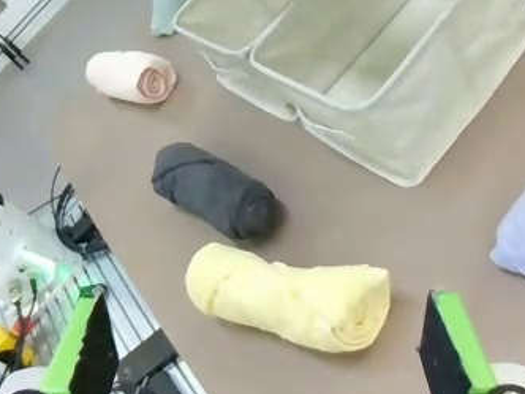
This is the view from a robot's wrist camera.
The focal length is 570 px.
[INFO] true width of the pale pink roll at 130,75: 9 centimeters.
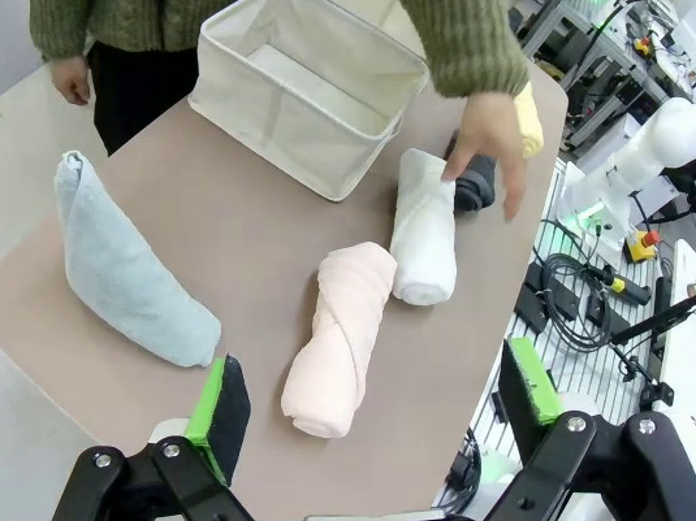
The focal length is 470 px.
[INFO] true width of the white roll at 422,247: 8 centimeters.
